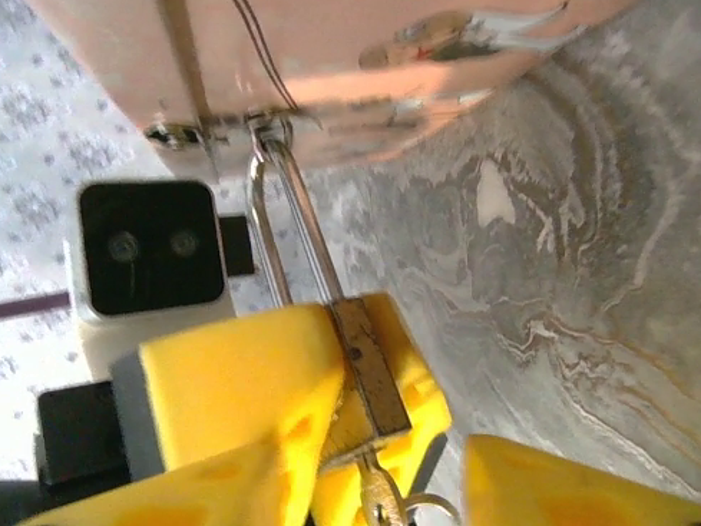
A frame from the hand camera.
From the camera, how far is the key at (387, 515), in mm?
Maybe 122 mm.

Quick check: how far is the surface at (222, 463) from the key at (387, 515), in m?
Looks like 0.054 m.

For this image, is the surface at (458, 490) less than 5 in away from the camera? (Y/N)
N

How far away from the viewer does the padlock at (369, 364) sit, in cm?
9.8 cm or so.

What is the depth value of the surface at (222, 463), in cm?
Its depth is about 8.3 cm.

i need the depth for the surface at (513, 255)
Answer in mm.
It's roughly 138 mm from the lens.

